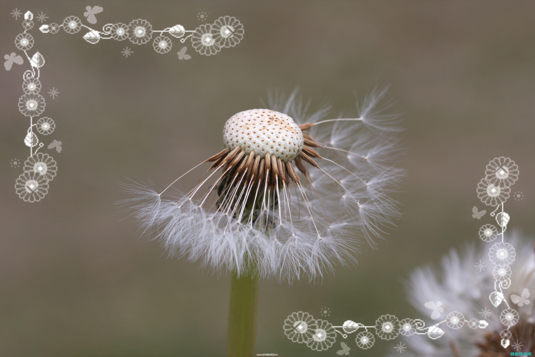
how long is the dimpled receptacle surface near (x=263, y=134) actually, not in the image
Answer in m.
0.012
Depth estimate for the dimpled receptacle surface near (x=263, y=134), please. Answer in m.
0.114
